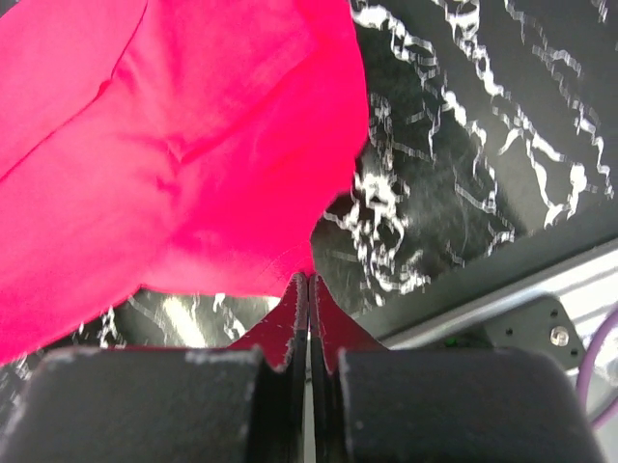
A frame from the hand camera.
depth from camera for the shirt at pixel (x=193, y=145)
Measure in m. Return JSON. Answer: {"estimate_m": 0.359}
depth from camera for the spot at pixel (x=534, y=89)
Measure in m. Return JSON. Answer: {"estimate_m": 0.310}
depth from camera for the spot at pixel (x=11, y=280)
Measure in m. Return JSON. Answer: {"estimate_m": 0.406}
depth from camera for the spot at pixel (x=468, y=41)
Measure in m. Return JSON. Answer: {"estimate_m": 0.314}
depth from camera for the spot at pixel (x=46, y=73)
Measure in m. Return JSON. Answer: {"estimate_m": 0.381}
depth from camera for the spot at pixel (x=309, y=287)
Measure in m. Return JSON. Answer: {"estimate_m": 0.128}
